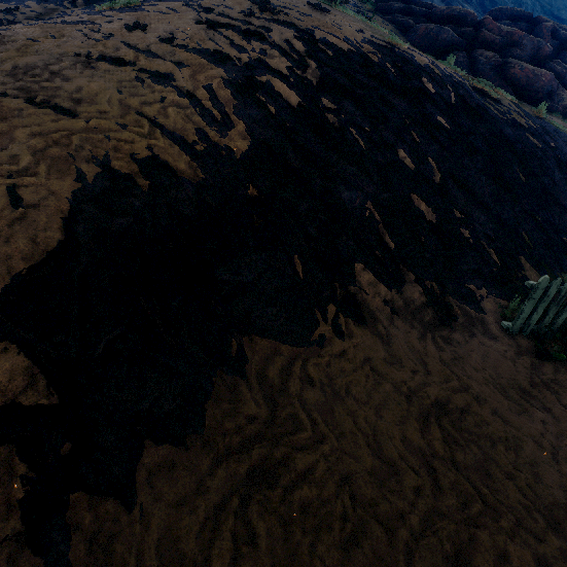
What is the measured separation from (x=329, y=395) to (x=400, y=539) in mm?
1217

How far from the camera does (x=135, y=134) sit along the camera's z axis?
365 cm

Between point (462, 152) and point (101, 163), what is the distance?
7.55m

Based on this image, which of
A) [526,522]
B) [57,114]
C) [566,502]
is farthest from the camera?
[57,114]

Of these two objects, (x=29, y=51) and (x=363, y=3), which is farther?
(x=363, y=3)

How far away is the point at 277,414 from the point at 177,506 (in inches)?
40.2

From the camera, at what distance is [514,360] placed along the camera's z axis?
4.34m

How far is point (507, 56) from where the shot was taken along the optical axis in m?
14.5

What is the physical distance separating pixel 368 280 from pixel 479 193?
4.37 m

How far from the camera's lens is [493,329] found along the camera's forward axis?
483 cm

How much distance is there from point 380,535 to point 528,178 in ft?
31.5

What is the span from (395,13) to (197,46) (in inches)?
612

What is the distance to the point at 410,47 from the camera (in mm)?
9449

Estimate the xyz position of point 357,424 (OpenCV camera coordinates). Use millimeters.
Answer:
(675, 1257, 2990)

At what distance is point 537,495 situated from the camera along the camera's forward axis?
2697mm

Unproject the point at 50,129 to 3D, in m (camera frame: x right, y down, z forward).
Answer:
(-2.24, -1.50, 3.23)

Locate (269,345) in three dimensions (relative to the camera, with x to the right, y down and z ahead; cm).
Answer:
(-14, 63, 345)

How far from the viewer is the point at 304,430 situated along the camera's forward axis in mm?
2836

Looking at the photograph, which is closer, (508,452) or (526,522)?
(526,522)

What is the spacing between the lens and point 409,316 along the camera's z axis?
4.40 meters

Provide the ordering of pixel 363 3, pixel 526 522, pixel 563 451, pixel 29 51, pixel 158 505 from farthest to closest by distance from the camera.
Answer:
1. pixel 363 3
2. pixel 29 51
3. pixel 563 451
4. pixel 526 522
5. pixel 158 505

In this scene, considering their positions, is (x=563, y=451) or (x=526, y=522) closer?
(x=526, y=522)

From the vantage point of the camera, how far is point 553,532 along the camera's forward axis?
8.11 feet
